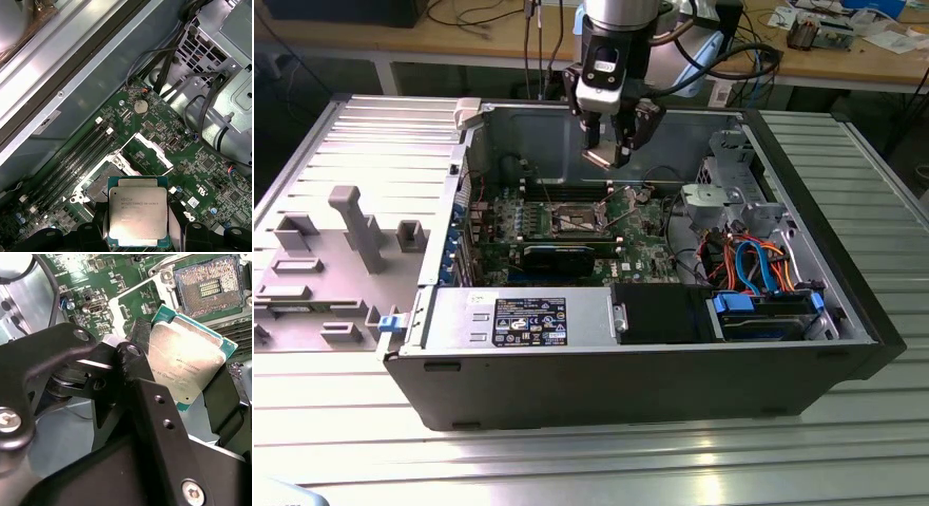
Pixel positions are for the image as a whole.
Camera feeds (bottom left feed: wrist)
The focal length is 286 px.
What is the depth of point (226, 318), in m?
0.285
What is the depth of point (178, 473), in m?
0.067
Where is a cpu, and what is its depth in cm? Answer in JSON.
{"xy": [186, 361], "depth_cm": 14.7}
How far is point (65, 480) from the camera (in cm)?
6.0
